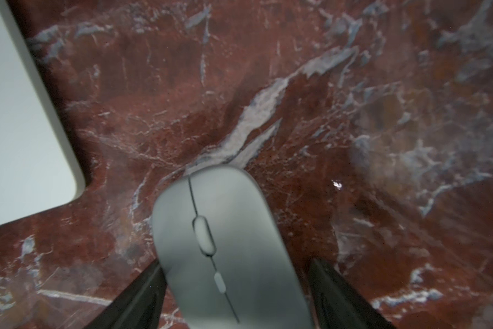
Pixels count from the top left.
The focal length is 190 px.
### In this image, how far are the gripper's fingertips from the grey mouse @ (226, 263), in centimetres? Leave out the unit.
1.4

